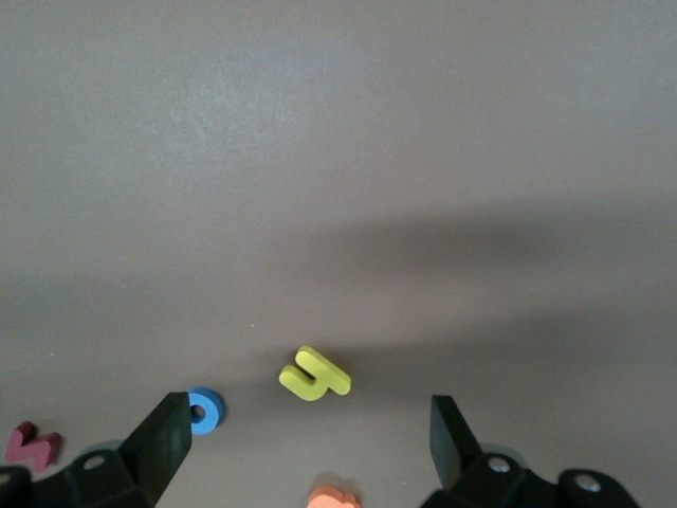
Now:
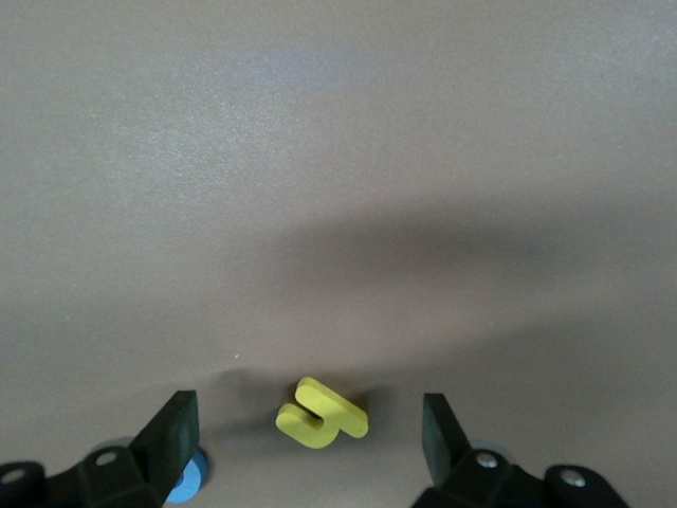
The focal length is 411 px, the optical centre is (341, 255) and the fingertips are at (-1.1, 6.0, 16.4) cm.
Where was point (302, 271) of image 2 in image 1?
[308, 264]
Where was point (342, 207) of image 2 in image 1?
[345, 215]
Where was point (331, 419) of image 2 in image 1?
[322, 379]
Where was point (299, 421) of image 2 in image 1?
[297, 379]
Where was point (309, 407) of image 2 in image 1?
[306, 368]
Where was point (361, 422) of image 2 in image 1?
[345, 383]
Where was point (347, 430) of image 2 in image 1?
[334, 388]
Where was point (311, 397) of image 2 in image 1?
[308, 361]
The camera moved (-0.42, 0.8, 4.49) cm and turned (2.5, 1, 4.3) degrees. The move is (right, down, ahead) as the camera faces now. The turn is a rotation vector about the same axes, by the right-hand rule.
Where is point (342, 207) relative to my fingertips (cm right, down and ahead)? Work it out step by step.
Match in image 1: (345, 215)
Lens distortion: small
With the camera's turn undone = (345, 215) rotated by (-2.5, -1, -4.3) degrees = (336, 233)
Parallax in y = 233 − 207 = 26 px
Pixels from centre = 233 − 255 = -22 px
Depth = (focal length × move down − pixels from centre × move ahead) / parallax = (411 × 0.8 − (-22) × 4.49) / 26 = (328.8 − (-98.78)) / 26 = 427.58 / 26 = 16.4 cm
Right of the camera = (x − centre x) × depth / focal length = (342 − 341) × 16.4 / 411 = 0.0 cm
Down from the camera = (y − centre y) × depth / focal length = (207 − 255) × 16.4 / 411 = -1.9 cm
Offset = (right, down, depth) − fingertips = (0.0, -1.9, 16.4) − (-1.1, 6.0, 16.4) = (1.1, -7.9, 0.0) cm
Between the fingers? no
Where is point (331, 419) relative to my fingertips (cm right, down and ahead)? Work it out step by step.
Match in image 1: (322, 379)
Lens distortion: small
With the camera's turn undone = (322, 379) rotated by (-2.5, -1, -4.3) degrees = (325, 400)
Parallax in y = 400 − 419 = -19 px
Pixels from centre = 400 − 255 = 145 px
Depth = (focal length × move down − pixels from centre × move ahead) / parallax = (411 × 0.8 − 145 × 4.49) / (-19) = (328.8 − 651.05) / (-19) = -322.25 / (-19) = 17.0 cm
Right of the camera = (x − centre x) × depth / focal length = (331 − 341) × 17.0 / 411 = -0.4 cm
Down from the camera = (y − centre y) × depth / focal length = (419 − 255) × 17.0 / 411 = 6.8 cm
Offset = (right, down, depth) − fingertips = (-0.4, 6.8, 17.0) − (-1.1, 6.0, 16.4) = (0.7, 0.8, 0.6) cm
Between the fingers? yes
